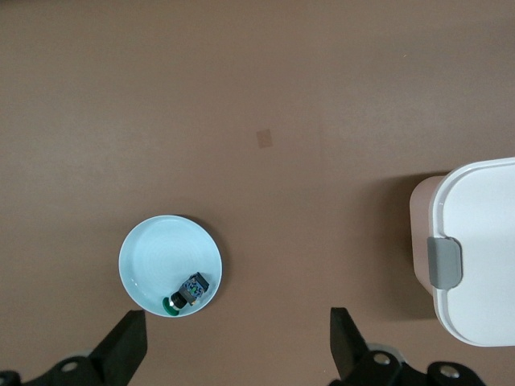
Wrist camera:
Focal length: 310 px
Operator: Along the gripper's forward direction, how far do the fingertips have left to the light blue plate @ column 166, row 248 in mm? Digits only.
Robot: 393
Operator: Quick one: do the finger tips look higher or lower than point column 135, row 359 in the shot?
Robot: higher
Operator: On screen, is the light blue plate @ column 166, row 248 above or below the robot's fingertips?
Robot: above
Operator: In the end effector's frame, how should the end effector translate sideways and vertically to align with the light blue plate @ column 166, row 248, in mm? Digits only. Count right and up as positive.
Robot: -158, -67
